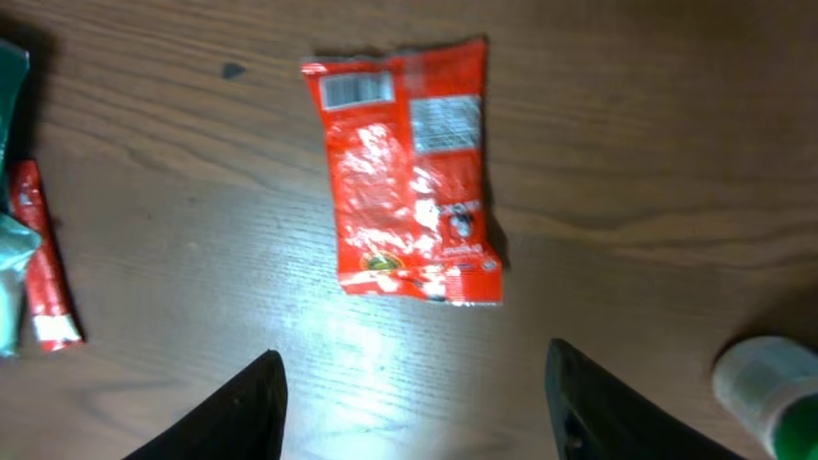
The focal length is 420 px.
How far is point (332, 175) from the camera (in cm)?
26.7
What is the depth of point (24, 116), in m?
0.291
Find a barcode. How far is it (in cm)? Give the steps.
Position in the image: (350, 90)
Edge pixels: (322, 93), (391, 86)
Apparent size = √((391 − 322)² + (93 − 86)²) = 69 px
Actual size ≈ 4.2 cm
Distance from the camera = focal length × actual size / apparent size = 420 × 4.2 / 69 = 25.6 cm
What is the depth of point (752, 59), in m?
0.249
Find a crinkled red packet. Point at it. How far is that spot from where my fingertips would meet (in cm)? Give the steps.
Where the fingertips would meet: pixel (404, 380), depth ≈ 9.5 cm
Crinkled red packet: pixel (399, 102), depth ≈ 25.2 cm
Ahead = object depth − fingertip depth = 25.2 − 9.5 = 15.7 cm
Right of the fingertips ≈ -0.3 cm
Down from the fingertips ≈ -11.1 cm
Total distance = √(ahead² + right² + down²) = √(15.7² + (-0.3)² + (-11.1)²) = 19.2 cm
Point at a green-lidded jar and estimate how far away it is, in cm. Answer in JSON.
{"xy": [764, 372], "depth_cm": 27.3}
